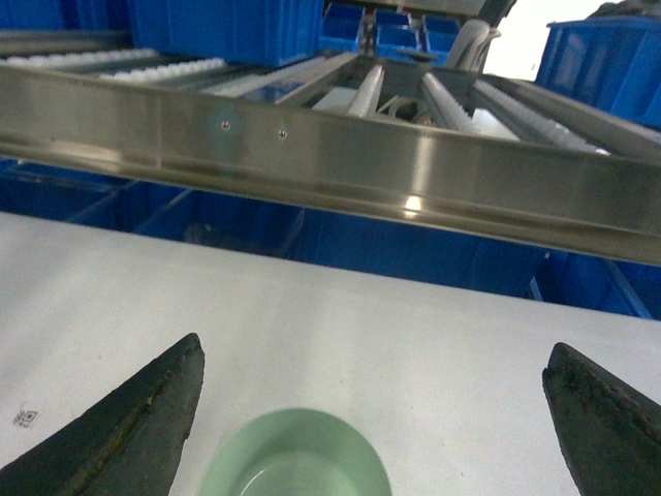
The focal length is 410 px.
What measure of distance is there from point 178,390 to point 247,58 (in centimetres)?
89.9

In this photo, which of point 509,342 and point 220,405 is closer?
point 220,405

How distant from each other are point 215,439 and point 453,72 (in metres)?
1.223

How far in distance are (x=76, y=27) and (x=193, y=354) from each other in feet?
3.330

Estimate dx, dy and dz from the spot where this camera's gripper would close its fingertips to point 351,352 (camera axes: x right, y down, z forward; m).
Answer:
(0.004, 0.070, 0.301)

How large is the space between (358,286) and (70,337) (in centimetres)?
29.1

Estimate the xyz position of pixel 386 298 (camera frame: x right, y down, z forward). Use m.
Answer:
(0.055, 0.046, 0.468)

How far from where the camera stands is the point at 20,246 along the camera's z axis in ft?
1.555

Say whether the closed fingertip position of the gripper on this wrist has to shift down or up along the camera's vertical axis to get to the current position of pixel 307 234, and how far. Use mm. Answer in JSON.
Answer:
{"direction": "up", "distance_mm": 68}

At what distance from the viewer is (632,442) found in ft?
0.241

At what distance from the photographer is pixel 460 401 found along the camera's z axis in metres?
0.371

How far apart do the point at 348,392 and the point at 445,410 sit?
8.6 cm

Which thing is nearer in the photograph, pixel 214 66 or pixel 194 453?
pixel 194 453

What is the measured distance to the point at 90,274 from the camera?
44.9 centimetres

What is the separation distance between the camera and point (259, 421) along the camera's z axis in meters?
0.283

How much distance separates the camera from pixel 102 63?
0.717 m

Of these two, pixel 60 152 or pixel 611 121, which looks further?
pixel 611 121

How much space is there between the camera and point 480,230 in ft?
1.466

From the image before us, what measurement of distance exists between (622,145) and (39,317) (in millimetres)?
809

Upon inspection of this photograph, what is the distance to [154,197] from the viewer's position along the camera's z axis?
1310 mm

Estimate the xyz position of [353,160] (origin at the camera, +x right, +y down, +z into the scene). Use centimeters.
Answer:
(1.5, -9.6, 41.3)

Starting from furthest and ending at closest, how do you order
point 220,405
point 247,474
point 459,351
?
point 459,351 → point 220,405 → point 247,474

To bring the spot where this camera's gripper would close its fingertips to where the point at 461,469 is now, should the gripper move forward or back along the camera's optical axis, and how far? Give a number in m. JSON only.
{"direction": "forward", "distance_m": 0.220}

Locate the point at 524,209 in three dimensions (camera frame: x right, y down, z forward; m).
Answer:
(0.191, -0.049, 0.425)

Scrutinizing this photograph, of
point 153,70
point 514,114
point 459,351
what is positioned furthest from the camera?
point 514,114

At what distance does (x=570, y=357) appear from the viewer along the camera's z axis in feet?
0.299

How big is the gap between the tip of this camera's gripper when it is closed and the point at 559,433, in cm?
4.5
